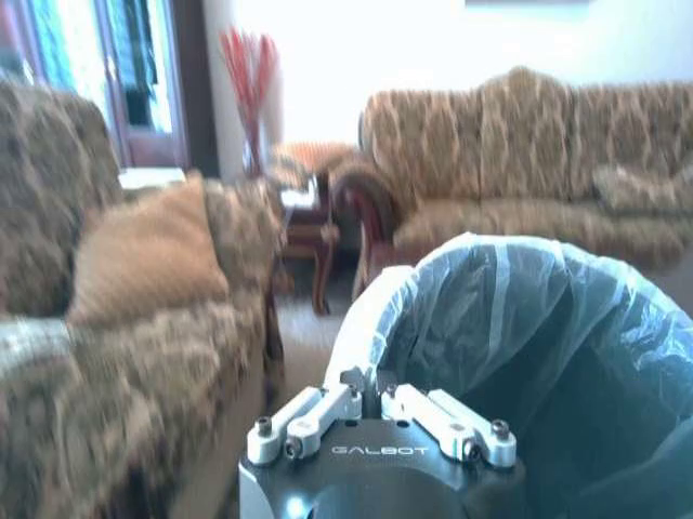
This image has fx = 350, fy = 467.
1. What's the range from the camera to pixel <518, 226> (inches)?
61.8 in from the camera.
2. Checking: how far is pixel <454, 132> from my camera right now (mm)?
Pixel <454, 132> sits about 2159 mm away.
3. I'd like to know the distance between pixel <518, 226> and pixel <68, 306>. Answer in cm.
170.9 cm or so.
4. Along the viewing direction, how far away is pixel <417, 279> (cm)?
It's roughly 23.1 cm from the lens.
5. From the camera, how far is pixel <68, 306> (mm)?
About 1086 mm.
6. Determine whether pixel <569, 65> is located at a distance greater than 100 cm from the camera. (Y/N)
Y.
